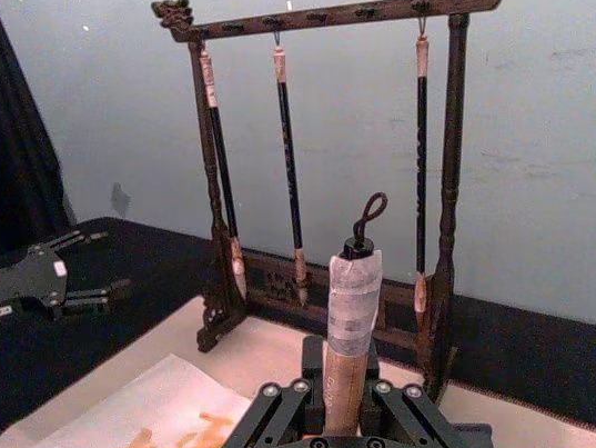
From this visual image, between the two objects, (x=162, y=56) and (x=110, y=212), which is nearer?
(x=162, y=56)

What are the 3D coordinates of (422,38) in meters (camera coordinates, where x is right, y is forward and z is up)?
(0.084, 0.287, 0.126)

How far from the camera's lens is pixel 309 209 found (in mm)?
648

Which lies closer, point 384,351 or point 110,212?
point 384,351

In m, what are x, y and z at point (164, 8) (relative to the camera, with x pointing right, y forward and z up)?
(-0.129, 0.421, 0.209)

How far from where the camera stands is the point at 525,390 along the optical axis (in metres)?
0.402

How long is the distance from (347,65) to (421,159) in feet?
0.815

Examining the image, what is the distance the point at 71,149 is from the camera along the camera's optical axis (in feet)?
3.109

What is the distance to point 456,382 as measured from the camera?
42.1 centimetres

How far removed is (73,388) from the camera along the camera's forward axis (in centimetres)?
48.4

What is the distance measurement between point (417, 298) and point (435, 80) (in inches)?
9.82

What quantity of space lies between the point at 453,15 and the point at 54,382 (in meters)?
0.530

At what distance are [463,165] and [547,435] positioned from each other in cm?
27.9

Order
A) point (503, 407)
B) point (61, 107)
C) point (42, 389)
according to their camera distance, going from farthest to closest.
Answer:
point (61, 107) → point (42, 389) → point (503, 407)

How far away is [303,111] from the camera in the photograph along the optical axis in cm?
58.3

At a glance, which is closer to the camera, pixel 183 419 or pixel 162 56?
pixel 183 419

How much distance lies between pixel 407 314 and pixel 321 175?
0.854 feet

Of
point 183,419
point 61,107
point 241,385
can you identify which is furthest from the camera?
point 61,107

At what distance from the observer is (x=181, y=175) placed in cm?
78.0

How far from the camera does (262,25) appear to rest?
0.360 metres

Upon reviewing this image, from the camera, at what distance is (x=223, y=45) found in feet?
2.009

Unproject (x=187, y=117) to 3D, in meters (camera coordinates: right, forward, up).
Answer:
(-0.180, 0.713, 0.174)

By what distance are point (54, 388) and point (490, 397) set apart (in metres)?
0.449
